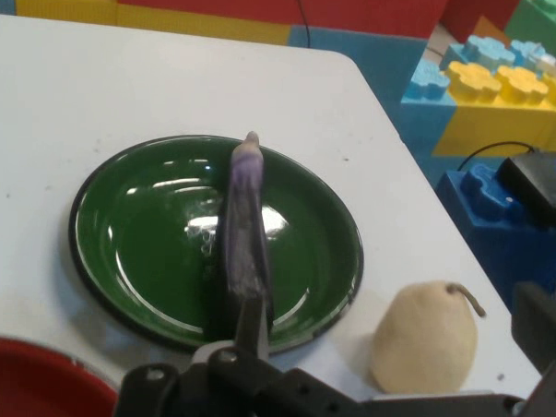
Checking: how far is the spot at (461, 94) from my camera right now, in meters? 1.305 m
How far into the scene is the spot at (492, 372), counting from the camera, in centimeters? 43.6 cm
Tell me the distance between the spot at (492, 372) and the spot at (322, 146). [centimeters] 28.2 cm
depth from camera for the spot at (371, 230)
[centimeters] 52.3 cm
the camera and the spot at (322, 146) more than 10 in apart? yep
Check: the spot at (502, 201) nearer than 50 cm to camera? nope
